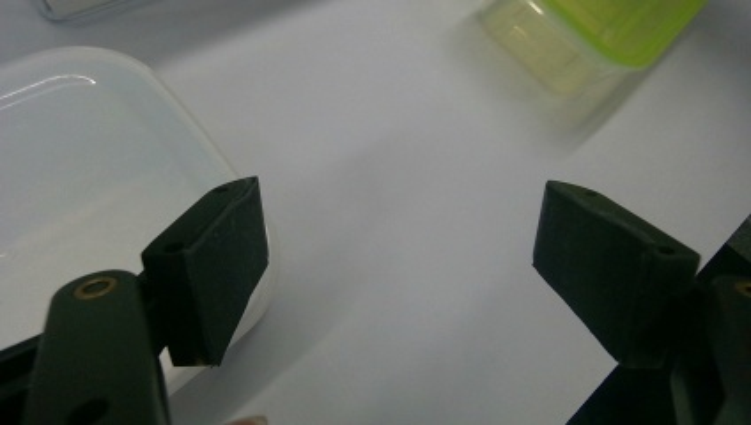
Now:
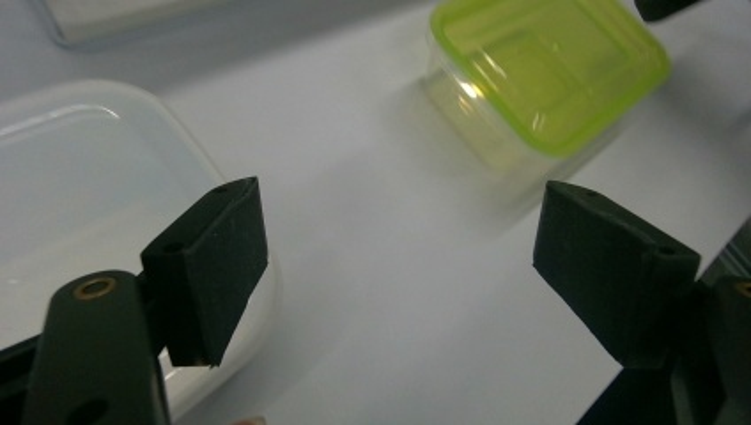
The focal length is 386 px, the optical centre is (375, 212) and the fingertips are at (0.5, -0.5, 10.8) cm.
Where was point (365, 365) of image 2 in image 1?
[373, 336]
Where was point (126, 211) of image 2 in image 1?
[125, 189]
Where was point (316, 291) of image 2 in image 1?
[322, 262]
